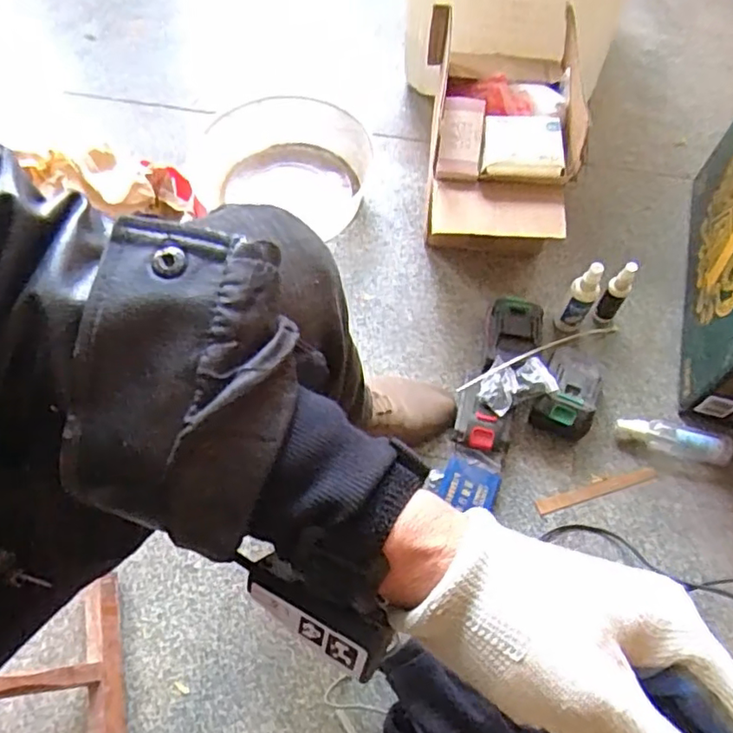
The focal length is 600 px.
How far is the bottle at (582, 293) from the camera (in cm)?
80.4
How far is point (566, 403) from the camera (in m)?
0.754
